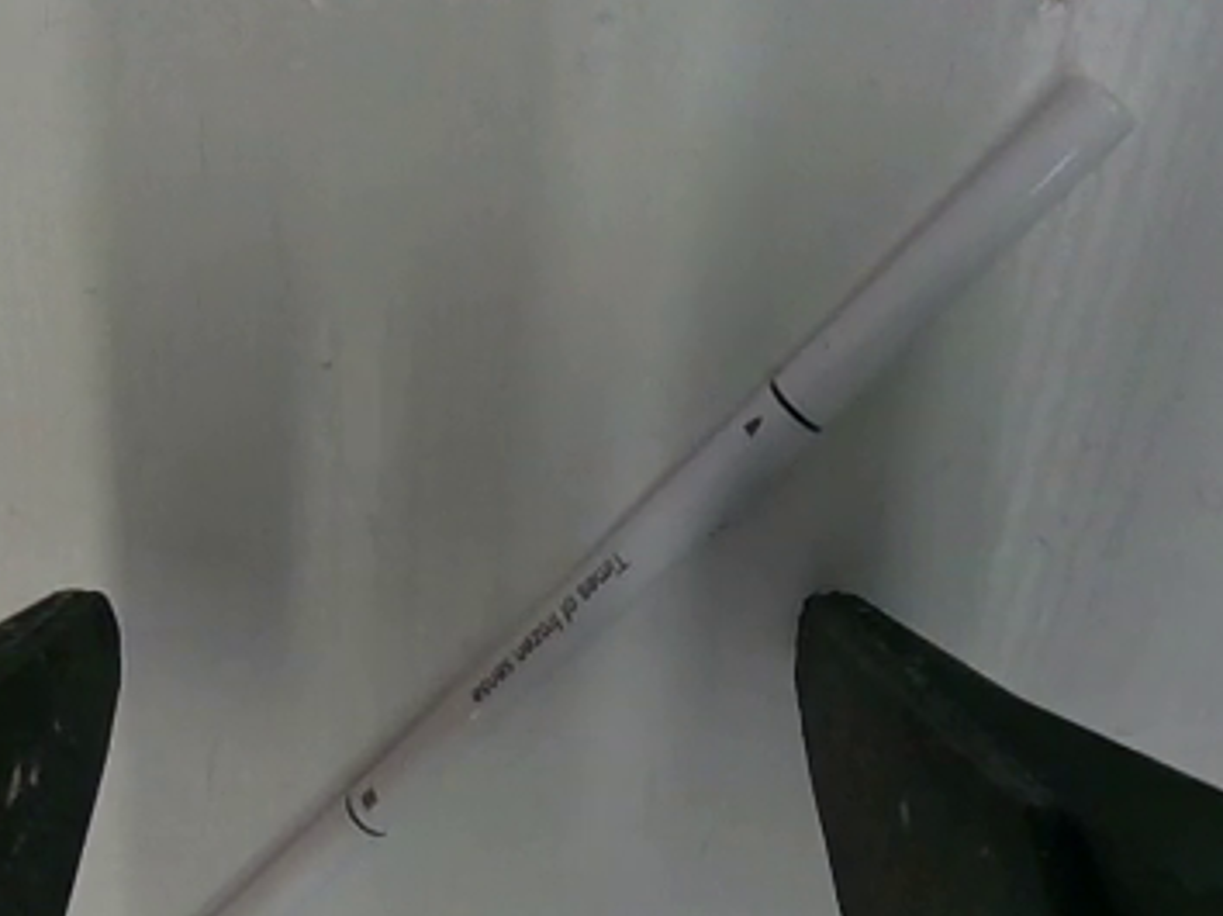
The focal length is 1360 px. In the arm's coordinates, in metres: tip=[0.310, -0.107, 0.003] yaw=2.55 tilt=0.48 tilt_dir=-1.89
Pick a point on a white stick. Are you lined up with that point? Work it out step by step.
White stick: pixel (1076, 129)
Spot straight below the gripper: (465, 591)
Offset right in the picture ≈ 0.059 m
Offset up in the picture ≈ 0.054 m
Picture right, in the arm's axes = (cos(yaw), sin(yaw)) = (cos(2.55), sin(2.55)) = (-0.830, 0.558)
Picture up, in the arm's axes = (-sin(yaw), cos(yaw)) = (-0.558, -0.830)
Move = offset right × picture right + offset up × picture up = 0.059 × (-0.830, 0.558) + 0.054 × (-0.558, -0.830) = (-0.079, -0.012) m
Target = tip + move = (0.310, -0.107) + (-0.079, -0.012) = (0.231, -0.119) m
Distance to move = √((-0.079)² + (-0.012)²) = 0.080 m
Lined up (within 0.02 m)? 0.080 ≥ 0.02, so no
